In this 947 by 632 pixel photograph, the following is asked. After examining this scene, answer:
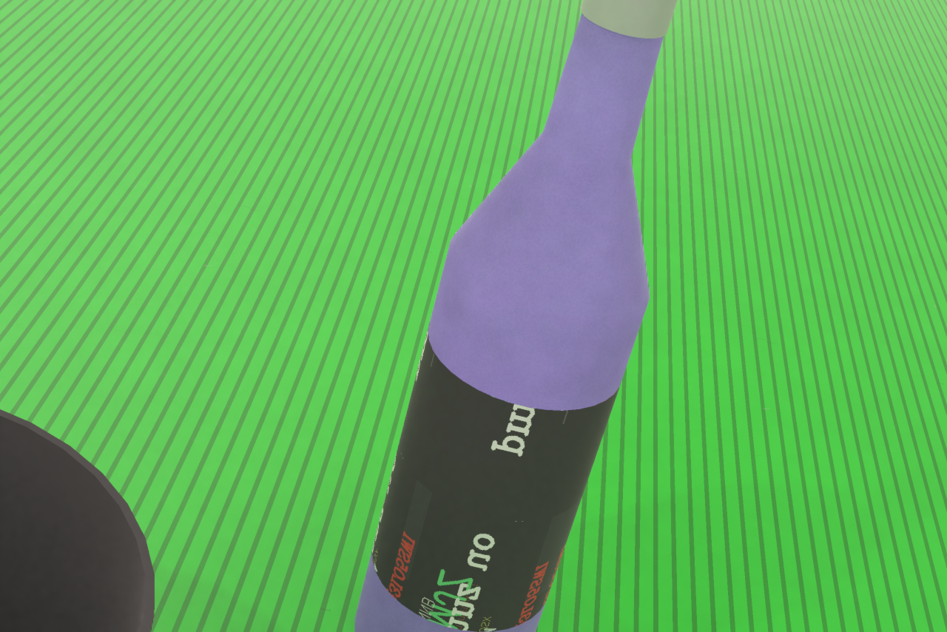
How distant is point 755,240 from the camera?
3.403 feet

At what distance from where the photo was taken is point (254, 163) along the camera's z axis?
0.961 m

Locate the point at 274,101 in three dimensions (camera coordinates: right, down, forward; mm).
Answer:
(-143, -155, 1051)

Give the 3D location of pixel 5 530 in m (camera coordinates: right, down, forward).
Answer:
(-0.169, 0.077, 0.528)

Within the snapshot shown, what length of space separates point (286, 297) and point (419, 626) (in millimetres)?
296

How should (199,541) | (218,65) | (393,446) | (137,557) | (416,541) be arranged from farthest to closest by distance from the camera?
(218,65) > (393,446) > (199,541) > (416,541) > (137,557)

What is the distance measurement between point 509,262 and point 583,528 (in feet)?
0.810

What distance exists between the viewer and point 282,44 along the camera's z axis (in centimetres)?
114.3

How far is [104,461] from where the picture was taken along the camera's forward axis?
26.59 inches

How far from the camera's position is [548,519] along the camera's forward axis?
0.557 m

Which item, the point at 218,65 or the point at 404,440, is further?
the point at 218,65

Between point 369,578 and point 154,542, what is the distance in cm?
10.3

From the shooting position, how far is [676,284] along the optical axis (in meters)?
0.953

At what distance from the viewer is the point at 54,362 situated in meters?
0.730

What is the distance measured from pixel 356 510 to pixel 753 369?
0.304 m

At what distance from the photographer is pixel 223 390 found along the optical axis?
0.743 meters

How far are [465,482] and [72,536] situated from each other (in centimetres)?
14.2

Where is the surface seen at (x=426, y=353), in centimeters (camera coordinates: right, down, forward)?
(-1.8, 1.4, 54.5)

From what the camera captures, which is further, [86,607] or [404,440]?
[404,440]

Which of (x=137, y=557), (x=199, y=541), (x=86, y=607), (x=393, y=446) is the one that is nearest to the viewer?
(x=137, y=557)

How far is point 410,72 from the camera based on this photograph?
115.4 centimetres

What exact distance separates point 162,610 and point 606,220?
0.836ft

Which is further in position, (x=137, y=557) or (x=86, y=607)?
(x=86, y=607)
